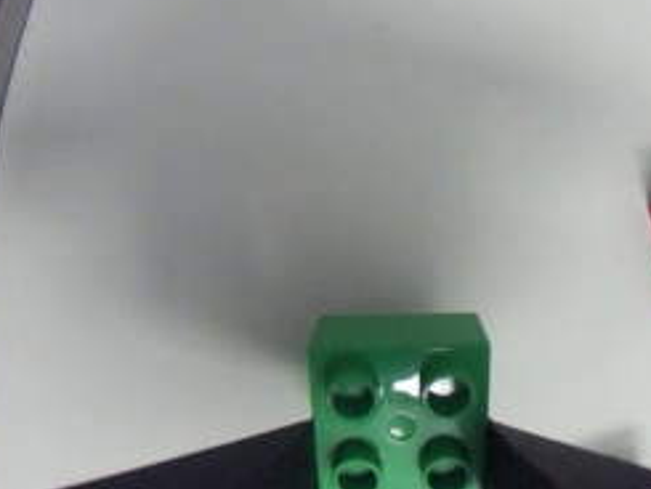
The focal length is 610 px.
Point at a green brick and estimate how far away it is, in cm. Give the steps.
Location: (399, 365)
Endpoints: (312, 406), (487, 406)
Apparent size = 487 - 312 = 175 px
Physical size ≈ 3.2 cm
Depth = focal length * physical size / apparent size = 610 * 3.2 / 175 = 11.2 cm
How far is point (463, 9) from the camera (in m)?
0.143
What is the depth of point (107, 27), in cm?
13.2
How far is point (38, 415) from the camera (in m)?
0.129
